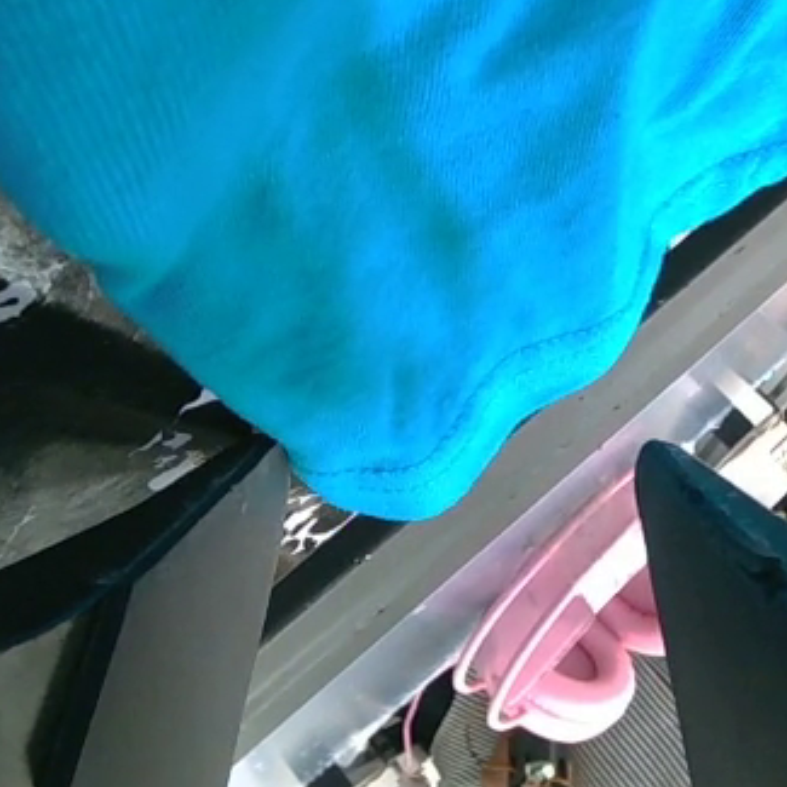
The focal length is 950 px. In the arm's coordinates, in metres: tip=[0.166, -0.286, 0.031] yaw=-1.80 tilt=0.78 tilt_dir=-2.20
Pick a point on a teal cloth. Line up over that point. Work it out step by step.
Teal cloth: at (374, 49)
Where the gripper would land: (450, 449)
Gap right in the image ~ 0.002 m
Gap up in the image ~ 0.079 m
Image right, in the arm's axes = (cos(yaw), sin(yaw)) = (cos(-1.80), sin(-1.80)) = (-0.227, -0.974)
Image up, in the arm's axes = (-sin(yaw), cos(yaw)) = (0.974, -0.227)
Move = gap right * image right + gap up * image up = 0.002 * (-0.227, -0.974) + 0.079 * (0.974, -0.227) = (0.076, -0.020) m
Goal = tip + move = (0.166, -0.286) + (0.076, -0.020) = (0.242, -0.306) m
Distance to move = sqrt(0.076**2 + (-0.020)**2) = 0.079 m
Lined up to begin with (within 0.02 m)? 0.079 >= 0.02, so no
